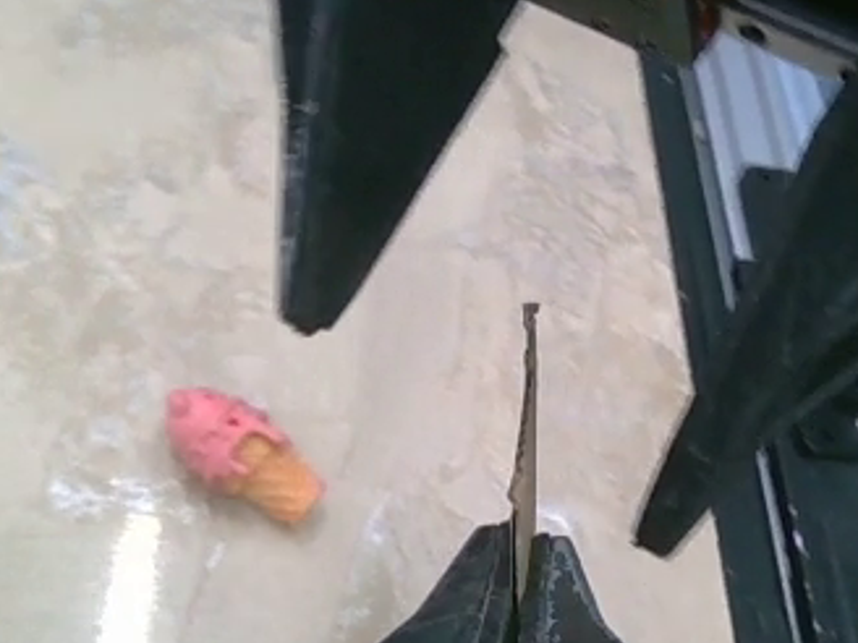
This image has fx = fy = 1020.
Q1. Is the small pink ice-cream toy narrow enough to fit between gripper fingers that open to 1.6 cm? True or false?
A1. false

Q2. Which direction must the small pink ice-cream toy be moved, horizontally, to be centred in the photograph?
A2. right

